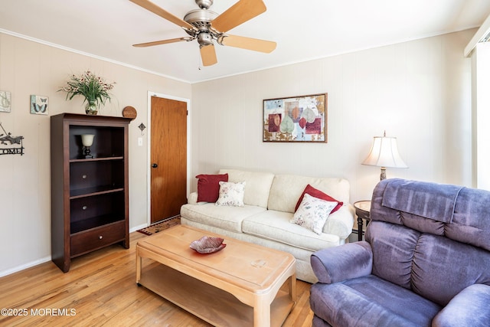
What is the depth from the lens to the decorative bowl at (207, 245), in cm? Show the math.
Edges: (189, 244), (226, 244)
Real span parallel to the image plane ≈ 31.1 cm
Apparent span = 226 - 189 = 37 px
Focal length ≈ 240 px
Distance from the camera = focal length × real span / apparent span = 240 × 31.1 / 37 = 201.7 cm
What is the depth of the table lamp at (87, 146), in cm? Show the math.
Edges: (87, 134), (87, 158)
Real span parallel to the image plane ≈ 28.1 cm
Apparent span = 158 - 134 = 24 px
Distance from the camera = focal length × real span / apparent span = 240 × 28.1 / 24 = 281.0 cm
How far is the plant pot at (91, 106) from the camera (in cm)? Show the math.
Edges: (91, 99), (91, 114)
Real span parallel to the image plane ≈ 17.1 cm
Apparent span = 114 - 99 = 15 px
Distance from the camera = focal length × real span / apparent span = 240 × 17.1 / 15 = 273.6 cm
